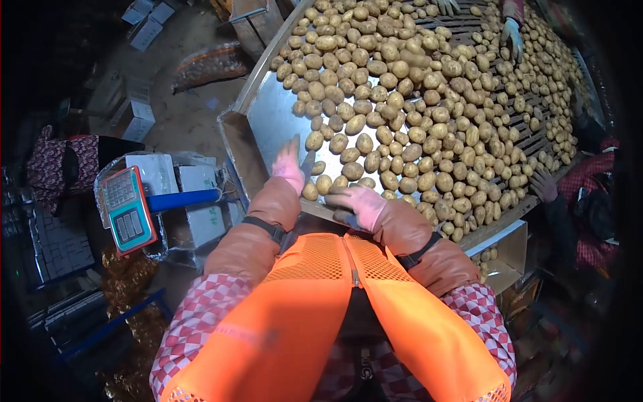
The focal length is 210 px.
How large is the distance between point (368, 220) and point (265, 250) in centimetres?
21.5

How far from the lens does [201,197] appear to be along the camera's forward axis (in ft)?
3.06

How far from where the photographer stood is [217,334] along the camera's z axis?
149mm

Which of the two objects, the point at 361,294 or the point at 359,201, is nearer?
the point at 361,294

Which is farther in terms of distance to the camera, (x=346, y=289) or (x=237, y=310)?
(x=346, y=289)

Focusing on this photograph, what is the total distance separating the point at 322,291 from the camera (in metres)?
0.22

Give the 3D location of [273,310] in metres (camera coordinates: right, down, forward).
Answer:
(-0.043, 0.123, 0.190)

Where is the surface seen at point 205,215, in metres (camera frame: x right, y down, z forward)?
(-0.558, 0.111, 0.945)

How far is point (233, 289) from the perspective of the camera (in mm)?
257

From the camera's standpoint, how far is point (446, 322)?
6.28 inches

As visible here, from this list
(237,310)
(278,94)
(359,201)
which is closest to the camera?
(237,310)

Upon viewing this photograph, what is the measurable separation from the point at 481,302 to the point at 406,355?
186 mm

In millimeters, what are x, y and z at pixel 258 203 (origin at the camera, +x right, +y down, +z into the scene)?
(-115, 20, 417)

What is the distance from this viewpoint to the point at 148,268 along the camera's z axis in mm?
1345

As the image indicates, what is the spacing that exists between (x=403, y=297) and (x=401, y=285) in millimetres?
30

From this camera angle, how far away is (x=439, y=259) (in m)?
0.31

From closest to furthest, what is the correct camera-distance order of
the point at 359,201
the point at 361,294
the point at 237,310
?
1. the point at 237,310
2. the point at 361,294
3. the point at 359,201

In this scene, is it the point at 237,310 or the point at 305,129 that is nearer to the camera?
the point at 237,310

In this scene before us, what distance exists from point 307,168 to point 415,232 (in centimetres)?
28.7

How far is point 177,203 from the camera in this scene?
2.509ft

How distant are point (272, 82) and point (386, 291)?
1.979 ft

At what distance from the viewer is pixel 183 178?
2.672ft

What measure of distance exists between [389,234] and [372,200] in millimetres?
82
